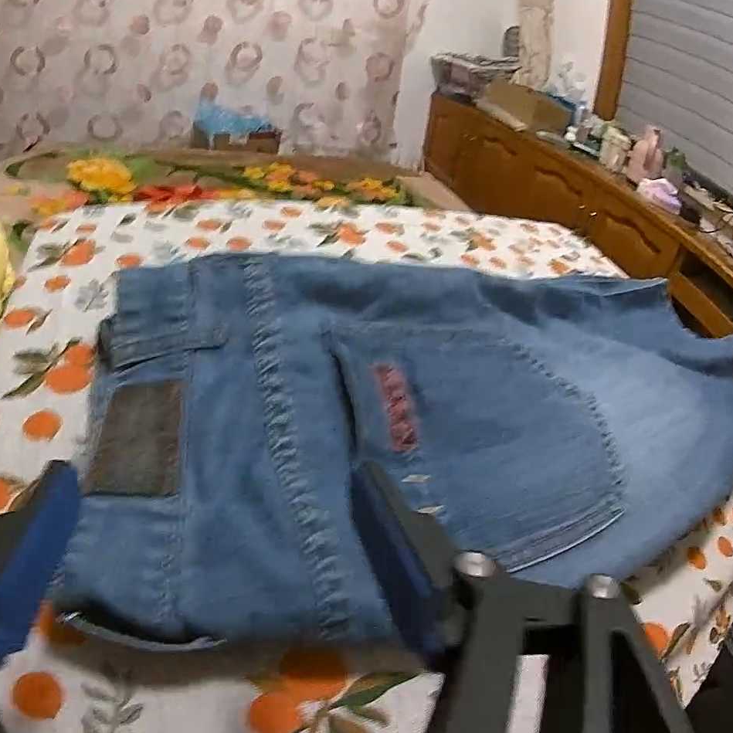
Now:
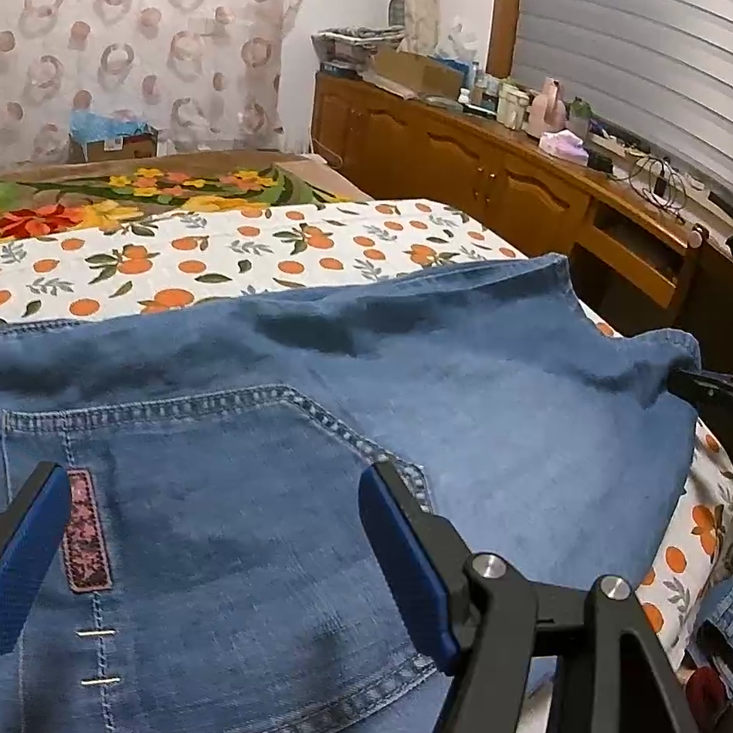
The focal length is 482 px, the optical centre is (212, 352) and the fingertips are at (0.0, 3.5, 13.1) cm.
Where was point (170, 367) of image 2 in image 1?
[438, 305]
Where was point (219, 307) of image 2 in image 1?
[461, 270]
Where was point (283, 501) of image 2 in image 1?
[519, 403]
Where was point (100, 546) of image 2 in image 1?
[409, 418]
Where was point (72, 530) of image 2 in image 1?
[390, 405]
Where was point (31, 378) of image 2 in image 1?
[341, 295]
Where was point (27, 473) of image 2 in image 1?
[352, 362]
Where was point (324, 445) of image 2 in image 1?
[534, 374]
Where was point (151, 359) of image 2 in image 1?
[427, 297]
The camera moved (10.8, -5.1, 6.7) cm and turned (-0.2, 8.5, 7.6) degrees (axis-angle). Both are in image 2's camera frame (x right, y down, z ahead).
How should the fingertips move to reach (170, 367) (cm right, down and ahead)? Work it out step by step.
Same point in image 1: (438, 305)
Lens distortion: too large to triangulate
Estimated depth ≈ 21.8 cm
Right of the camera = (x - centre x) · depth / focal length = (170 - 212) · 21.8 / 482 = -1.9 cm
Down from the camera = (y - centre y) · depth / focal length = (367 - 352) · 21.8 / 482 = 0.7 cm
From the fingertips = (right, down, depth) - fingertips = (-1.9, 0.7, 21.8) - (0.0, 3.5, 13.1) = (-1.9, -2.8, 8.7) cm
Between the fingers? no
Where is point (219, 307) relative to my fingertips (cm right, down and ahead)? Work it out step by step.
Same point in image 1: (461, 270)
Lens distortion: too large to triangulate
Estimated depth ≈ 24.3 cm
Right of the camera = (x - centre x) · depth / focal length = (219 - 212) · 24.3 / 482 = 0.4 cm
Down from the camera = (y - centre y) · depth / focal length = (307 - 352) · 24.3 / 482 = -2.3 cm
From the fingertips = (right, down, depth) - fingertips = (0.4, -2.3, 24.3) - (0.0, 3.5, 13.1) = (0.4, -5.8, 11.2) cm
Between the fingers? no
